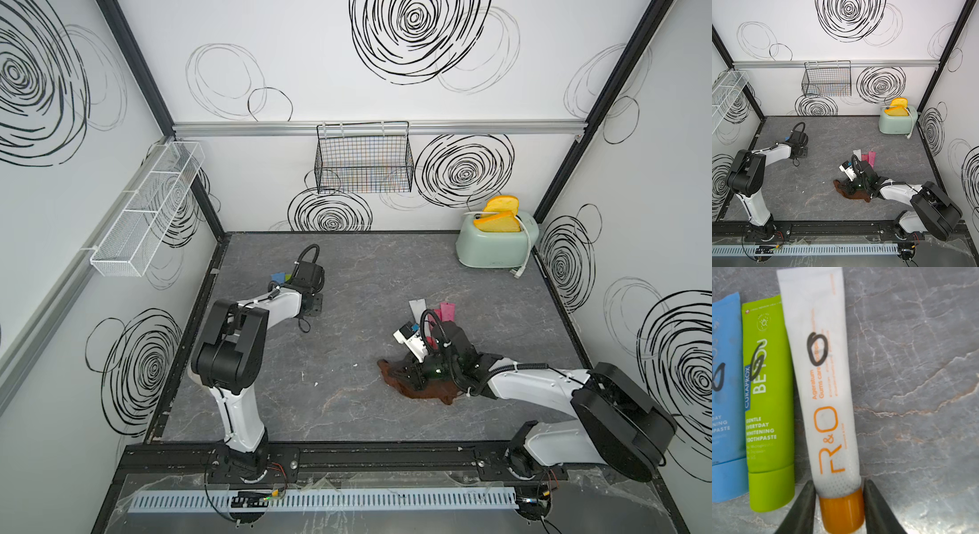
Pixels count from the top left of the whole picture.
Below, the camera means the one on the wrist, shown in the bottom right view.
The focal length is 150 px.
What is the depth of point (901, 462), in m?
0.108
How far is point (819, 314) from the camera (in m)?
0.094
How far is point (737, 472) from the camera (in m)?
0.098
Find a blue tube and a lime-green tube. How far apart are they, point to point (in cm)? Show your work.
Blue tube: at (721, 405), depth ≈ 10.6 cm
Lime-green tube: at (768, 405), depth ≈ 10.0 cm
Gap in the image plane ≈ 3.6 cm
Depth gap = 10.6 - 10.0 = 0.6 cm
Straight-line distance = sqrt(gap in the image plane^2 + depth gap^2) = sqrt(3.6^2 + 0.6^2) = 3.6 cm
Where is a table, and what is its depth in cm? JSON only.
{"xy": [950, 359], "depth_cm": 10.7}
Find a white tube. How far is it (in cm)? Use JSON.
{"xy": [825, 382], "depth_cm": 8.8}
